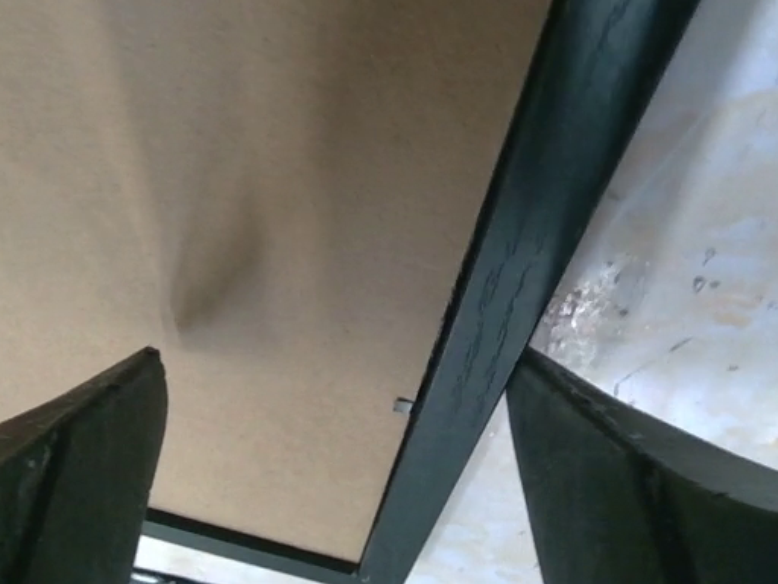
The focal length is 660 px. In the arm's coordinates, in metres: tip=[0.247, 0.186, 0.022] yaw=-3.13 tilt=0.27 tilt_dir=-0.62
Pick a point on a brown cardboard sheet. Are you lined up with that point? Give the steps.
Brown cardboard sheet: at (108, 123)
Going straight down, the gripper lands at: (337, 352)
Gap right in the picture ~ -0.041 m
Gap up in the picture ~ 0.054 m
Picture right, in the arm's axes = (cos(yaw), sin(yaw)) = (cos(-3.13), sin(-3.13)) = (-1.000, -0.012)
Picture up, in the arm's axes = (-sin(yaw), cos(yaw)) = (0.012, -1.000)
Move = gap right * picture right + gap up * picture up = -0.041 * (-1.000, -0.012) + 0.054 * (0.012, -1.000) = (0.042, -0.054) m
New position = tip + move = (0.247, 0.186) + (0.042, -0.054) = (0.289, 0.132) m
Length of the move = sqrt(0.042**2 + (-0.054)**2) = 0.068 m
Lined up (within 0.02 m)? 0.068 >= 0.02, so no
